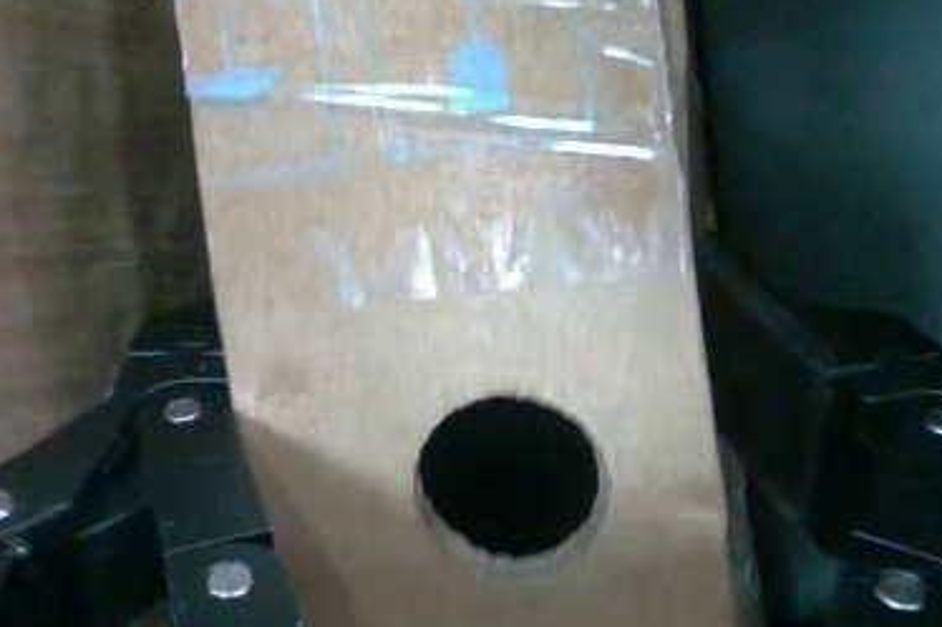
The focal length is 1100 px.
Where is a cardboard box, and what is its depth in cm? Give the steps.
Position in the image: (447, 258)
Opposite edges: (207, 228), (685, 174)
Apparent size = √((685 − 207)² + (228 − 174)²) = 481 px
True size ≈ 5.5 cm
Depth = focal length × true size ÷ apparent size = 1100 × 5.5 ÷ 481 = 12.6 cm
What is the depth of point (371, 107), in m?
0.125
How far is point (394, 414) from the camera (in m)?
0.126
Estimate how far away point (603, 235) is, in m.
0.121
